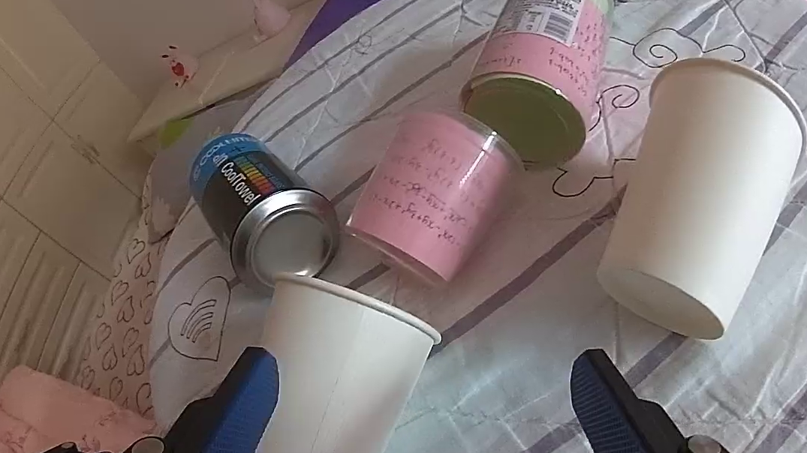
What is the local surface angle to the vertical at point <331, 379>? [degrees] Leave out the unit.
45
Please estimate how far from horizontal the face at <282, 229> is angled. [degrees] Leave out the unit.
90
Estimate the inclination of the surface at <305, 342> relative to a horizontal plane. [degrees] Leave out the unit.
27
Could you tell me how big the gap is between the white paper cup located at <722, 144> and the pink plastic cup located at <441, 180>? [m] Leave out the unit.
0.059
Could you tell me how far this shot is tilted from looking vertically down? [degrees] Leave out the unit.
46
